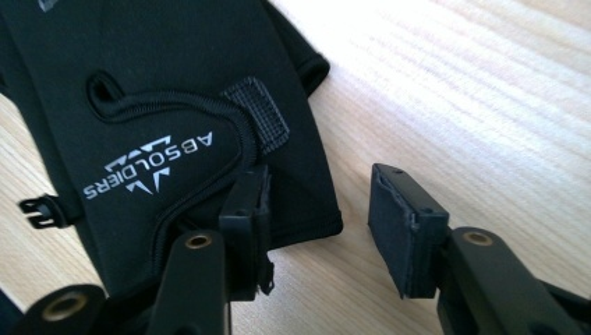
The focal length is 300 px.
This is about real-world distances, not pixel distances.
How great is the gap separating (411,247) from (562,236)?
0.237 ft

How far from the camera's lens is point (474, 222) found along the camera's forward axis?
106mm

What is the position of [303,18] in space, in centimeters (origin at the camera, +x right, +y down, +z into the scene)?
(0.3, -5.9, 12.1)

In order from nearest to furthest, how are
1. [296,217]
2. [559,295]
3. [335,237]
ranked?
1. [559,295]
2. [296,217]
3. [335,237]

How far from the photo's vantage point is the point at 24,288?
0.131m

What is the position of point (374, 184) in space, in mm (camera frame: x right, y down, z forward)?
(24, 5, 90)

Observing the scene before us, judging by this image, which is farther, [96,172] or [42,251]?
[42,251]

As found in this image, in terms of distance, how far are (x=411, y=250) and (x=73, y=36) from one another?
12.6 cm

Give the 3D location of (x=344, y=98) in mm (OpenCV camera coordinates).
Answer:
(19, -26, 116)

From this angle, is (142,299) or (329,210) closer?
(142,299)

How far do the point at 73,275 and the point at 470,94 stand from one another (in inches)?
6.87

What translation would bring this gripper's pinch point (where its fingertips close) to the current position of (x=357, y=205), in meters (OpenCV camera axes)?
(0.014, 0.008, 0.000)

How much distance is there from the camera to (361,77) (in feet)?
0.380

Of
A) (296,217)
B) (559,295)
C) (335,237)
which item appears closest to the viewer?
(559,295)

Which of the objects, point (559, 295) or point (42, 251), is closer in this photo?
point (559, 295)

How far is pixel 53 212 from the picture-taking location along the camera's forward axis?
103 mm

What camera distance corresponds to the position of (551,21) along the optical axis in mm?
107

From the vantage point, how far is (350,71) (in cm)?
11.7

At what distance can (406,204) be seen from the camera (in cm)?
7.2

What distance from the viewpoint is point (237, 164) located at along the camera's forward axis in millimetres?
90

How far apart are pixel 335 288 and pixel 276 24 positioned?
102 mm

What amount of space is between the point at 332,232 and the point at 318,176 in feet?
0.068

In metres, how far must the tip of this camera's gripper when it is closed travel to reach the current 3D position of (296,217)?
0.023

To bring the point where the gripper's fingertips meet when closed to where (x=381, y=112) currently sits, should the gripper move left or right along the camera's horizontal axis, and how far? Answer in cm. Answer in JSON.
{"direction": "right", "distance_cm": 2.4}

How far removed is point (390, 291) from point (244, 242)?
68 millimetres

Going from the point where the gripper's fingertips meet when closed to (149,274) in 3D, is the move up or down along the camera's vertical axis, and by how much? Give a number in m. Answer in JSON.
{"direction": "down", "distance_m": 0.024}

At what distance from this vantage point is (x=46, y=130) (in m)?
0.109
